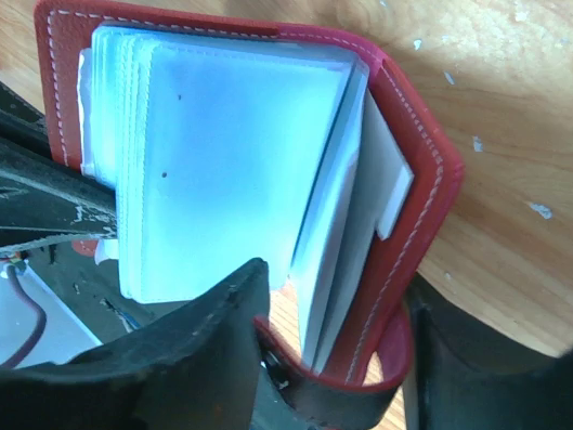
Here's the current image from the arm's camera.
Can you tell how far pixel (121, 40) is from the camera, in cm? 11.5 centimetres
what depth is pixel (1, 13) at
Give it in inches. 12.2 inches
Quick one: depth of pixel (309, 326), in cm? 14.1 centimetres
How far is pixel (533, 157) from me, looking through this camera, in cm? 12.1 centimetres
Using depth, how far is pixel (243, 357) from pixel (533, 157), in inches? 3.7 inches
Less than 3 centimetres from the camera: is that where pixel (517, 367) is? No
